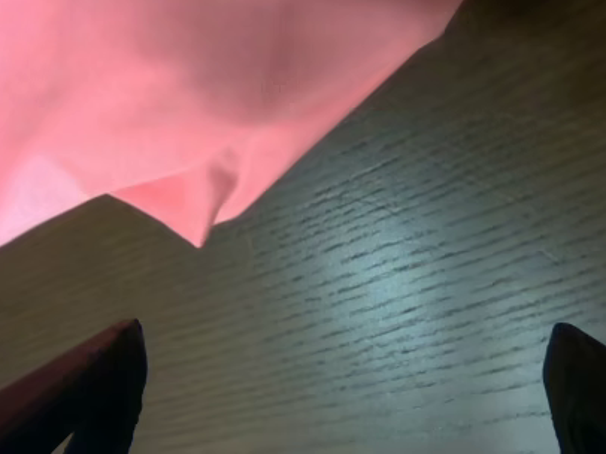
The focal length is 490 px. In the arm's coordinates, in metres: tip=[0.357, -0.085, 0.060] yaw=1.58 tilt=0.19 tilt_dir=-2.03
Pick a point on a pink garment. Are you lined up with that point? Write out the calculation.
Pink garment: at (129, 57)
Going straight down, the gripper lands at: (383, 215)
Gap right in the picture: about -0.078 m
Gap up in the picture: about 0.051 m
Picture right, in the arm's axes = (cos(yaw), sin(yaw)) = (cos(1.58), sin(1.58)) = (-0.009, 1.000)
Picture up, in the arm's axes = (-sin(yaw), cos(yaw)) = (-1.000, -0.009)
Move = gap right * picture right + gap up * picture up = -0.078 * (-0.009, 1.000) + 0.051 * (-1.000, -0.009) = (-0.050, -0.078) m
New position = tip + move = (0.357, -0.085) + (-0.050, -0.078) = (0.307, -0.163) m
Length of the move = sqrt((-0.050)^2 + (-0.078)^2) = 0.093 m
Lined up (within 0.02 m)? 0.093 >= 0.02, so no
